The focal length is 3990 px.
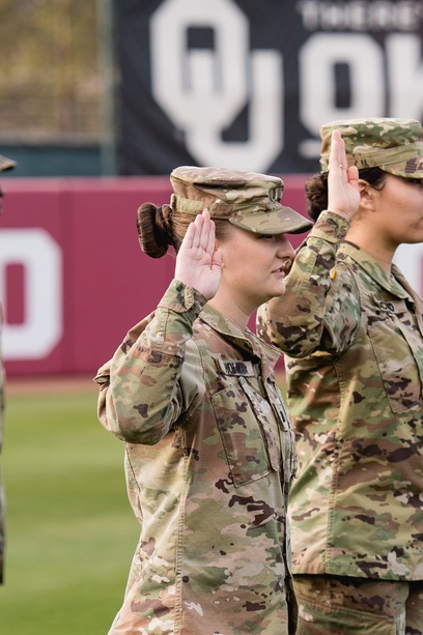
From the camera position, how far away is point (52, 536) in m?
25.3

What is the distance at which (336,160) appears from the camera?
9.82m

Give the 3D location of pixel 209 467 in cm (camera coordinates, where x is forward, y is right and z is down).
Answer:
(874, 0, 33)

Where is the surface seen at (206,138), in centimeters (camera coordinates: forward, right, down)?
(4150, -5, -186)

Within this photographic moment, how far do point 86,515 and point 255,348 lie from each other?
1785 centimetres

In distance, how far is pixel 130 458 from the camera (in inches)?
356

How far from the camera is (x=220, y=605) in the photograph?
28.6ft

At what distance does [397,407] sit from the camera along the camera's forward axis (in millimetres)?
9954

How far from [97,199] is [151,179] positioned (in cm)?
232

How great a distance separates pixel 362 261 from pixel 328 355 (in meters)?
0.36

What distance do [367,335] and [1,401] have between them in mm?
3872

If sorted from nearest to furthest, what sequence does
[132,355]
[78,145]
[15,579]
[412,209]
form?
[132,355], [412,209], [15,579], [78,145]

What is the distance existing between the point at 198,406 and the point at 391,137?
167cm

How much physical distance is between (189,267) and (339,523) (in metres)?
1.52

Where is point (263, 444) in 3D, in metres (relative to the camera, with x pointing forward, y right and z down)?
(8.88, 0.12, 0.28)

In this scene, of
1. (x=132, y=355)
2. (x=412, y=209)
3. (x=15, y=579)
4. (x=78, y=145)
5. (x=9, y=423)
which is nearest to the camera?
(x=132, y=355)

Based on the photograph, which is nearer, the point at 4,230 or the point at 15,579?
the point at 15,579

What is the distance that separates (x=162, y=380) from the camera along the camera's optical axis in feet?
27.0

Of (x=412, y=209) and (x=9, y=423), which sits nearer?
(x=412, y=209)

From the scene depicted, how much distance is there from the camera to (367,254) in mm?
10187

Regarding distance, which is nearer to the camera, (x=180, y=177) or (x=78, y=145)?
(x=180, y=177)

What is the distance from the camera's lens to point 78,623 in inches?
797

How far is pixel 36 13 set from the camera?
72091mm
